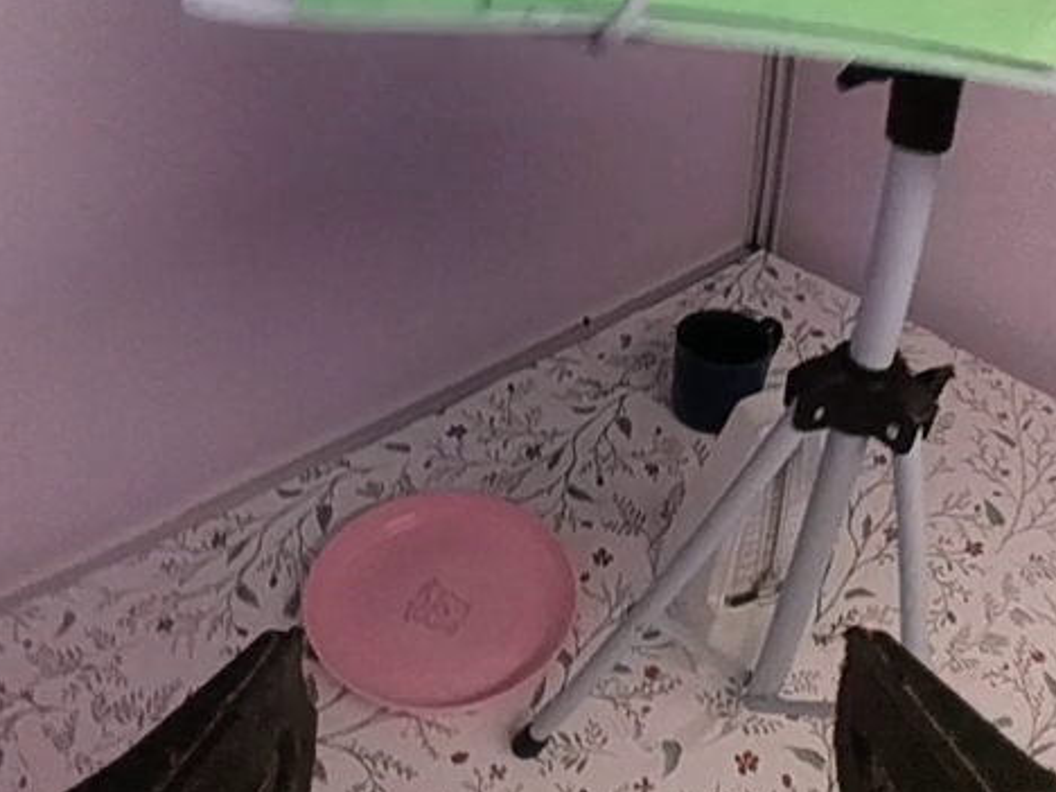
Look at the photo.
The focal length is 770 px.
Can you estimate how wide the dark blue mug actually is? A rough figure will do. 8cm
What's the distance from my viewpoint to the pink plate? A rough figure will do. 53cm
What's the span of the dark blue mug along its longest direction? A rough figure will do. 12cm
depth of the dark blue mug
A rough figure will do. 66cm
Estimate, in the real 3D scene, the distance from the dark blue mug at (725, 375) to the thin white rod at (910, 186). A rough figure will do. 42cm
